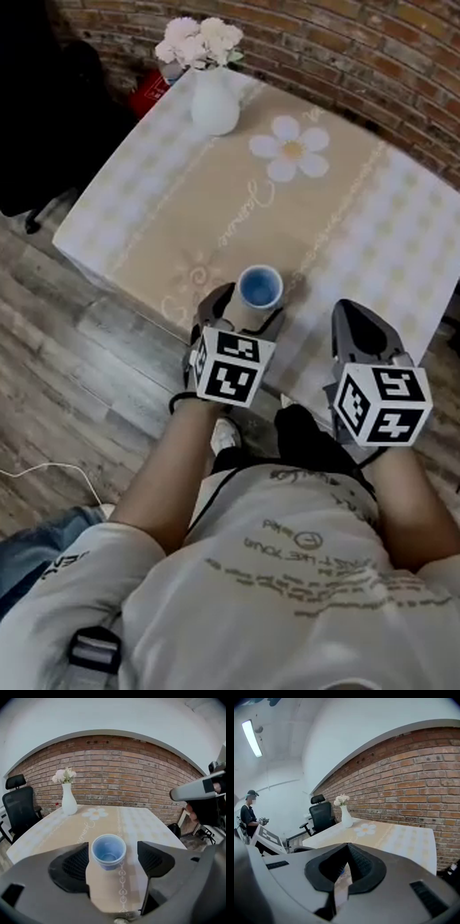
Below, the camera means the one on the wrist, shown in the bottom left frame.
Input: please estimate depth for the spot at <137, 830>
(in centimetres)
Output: 31.3 centimetres
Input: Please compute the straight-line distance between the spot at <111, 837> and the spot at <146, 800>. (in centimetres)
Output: 73.5 centimetres
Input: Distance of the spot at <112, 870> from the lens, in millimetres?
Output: 149 millimetres
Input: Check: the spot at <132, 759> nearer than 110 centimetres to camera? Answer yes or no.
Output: yes
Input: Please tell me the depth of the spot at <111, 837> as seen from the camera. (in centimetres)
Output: 16.3 centimetres
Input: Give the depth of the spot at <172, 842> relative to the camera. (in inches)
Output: 9.1 inches
